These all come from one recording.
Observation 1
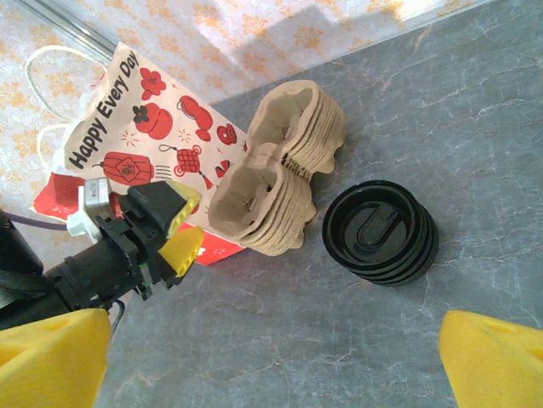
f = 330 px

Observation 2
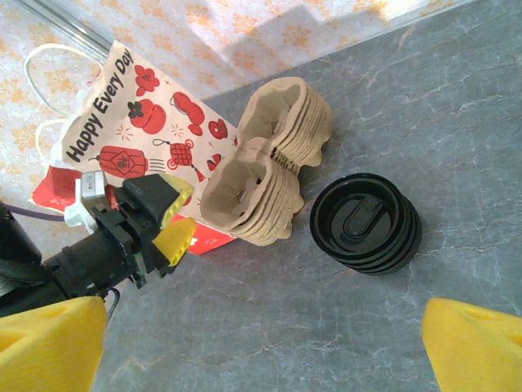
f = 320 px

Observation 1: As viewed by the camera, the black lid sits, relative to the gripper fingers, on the right.
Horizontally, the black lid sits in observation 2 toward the right.
